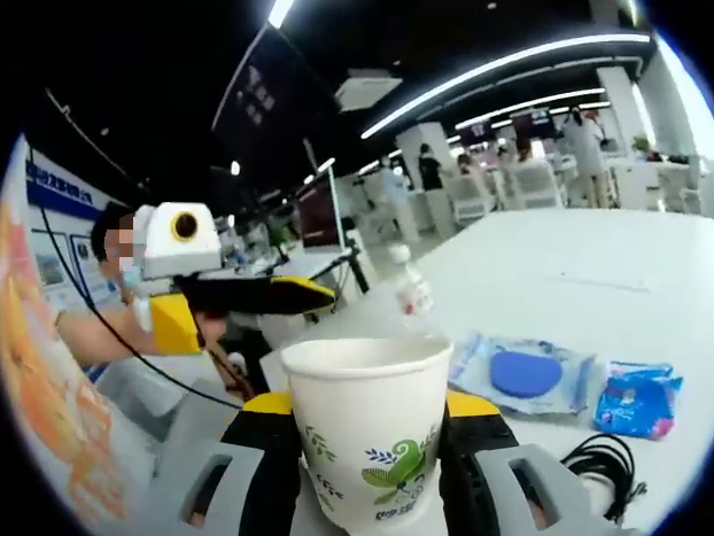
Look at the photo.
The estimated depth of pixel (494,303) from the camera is 430 millimeters.
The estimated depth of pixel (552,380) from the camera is 203 millimeters.
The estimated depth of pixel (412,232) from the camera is 3813 millimeters.
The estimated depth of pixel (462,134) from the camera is 3030 millimeters.
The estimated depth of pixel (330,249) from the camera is 719 millimeters.
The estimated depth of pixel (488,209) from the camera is 2484 millimeters.
